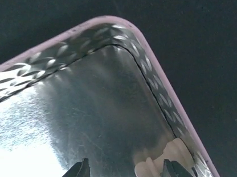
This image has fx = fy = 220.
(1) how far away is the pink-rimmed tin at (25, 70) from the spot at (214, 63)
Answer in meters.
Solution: ~0.10 m
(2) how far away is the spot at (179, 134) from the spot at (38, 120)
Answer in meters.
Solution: ~0.08 m
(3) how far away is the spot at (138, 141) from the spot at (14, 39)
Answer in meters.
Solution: ~0.09 m
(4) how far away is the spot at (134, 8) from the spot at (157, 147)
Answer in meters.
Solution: ~0.08 m
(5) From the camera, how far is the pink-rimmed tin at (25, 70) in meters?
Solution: ~0.10 m
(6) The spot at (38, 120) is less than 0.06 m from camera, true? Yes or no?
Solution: no
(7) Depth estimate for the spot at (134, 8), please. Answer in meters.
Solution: ~0.12 m
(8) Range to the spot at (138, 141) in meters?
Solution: ~0.12 m
